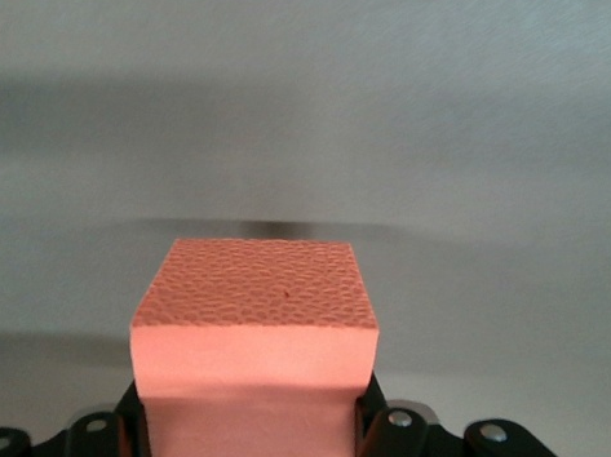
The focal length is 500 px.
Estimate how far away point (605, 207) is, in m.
0.210
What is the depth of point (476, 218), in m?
0.211
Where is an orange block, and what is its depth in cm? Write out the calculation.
Location: (255, 331)
Edges: (133, 368), (371, 368)
Size in pixels = 371 - 133 = 238 px
Real size ≈ 5.8 cm
Distance from the camera = focal length × real size / size in pixels = 500 × 5.8 / 238 = 12.2 cm
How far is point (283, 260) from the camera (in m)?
0.158
